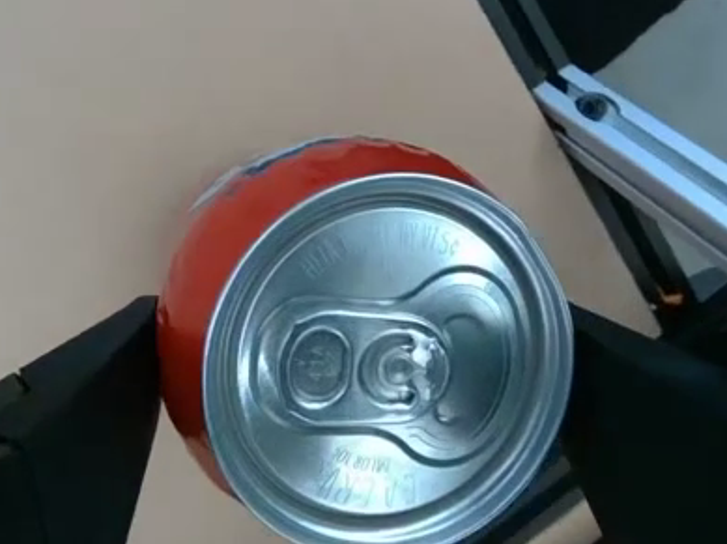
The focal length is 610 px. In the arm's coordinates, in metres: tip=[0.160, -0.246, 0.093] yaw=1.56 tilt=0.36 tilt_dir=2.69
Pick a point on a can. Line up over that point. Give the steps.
Can: pixel (367, 320)
Going straight down, the gripper lands at: (351, 326)
Error right in the picture ≈ -0.003 m
Error up in the picture ≈ 0.005 m
Picture right, in the arm's axes = (cos(yaw), sin(yaw)) = (cos(1.56), sin(1.56)) = (0.011, 1.000)
Picture up, in the arm's axes = (-sin(yaw), cos(yaw)) = (-1.000, 0.011)
Move = error right × picture right + error up × picture up = -0.003 × (0.011, 1.000) + 0.005 × (-1.000, 0.011) = (-0.005, -0.003) m
New position = tip + move = (0.160, -0.246) + (-0.005, -0.003) = (0.155, -0.249) m
Length of the move = √((-0.005)² + (-0.003)²) = 0.006 m
Already lined up (within 0.02 m)? 0.006 < 0.02, so yes
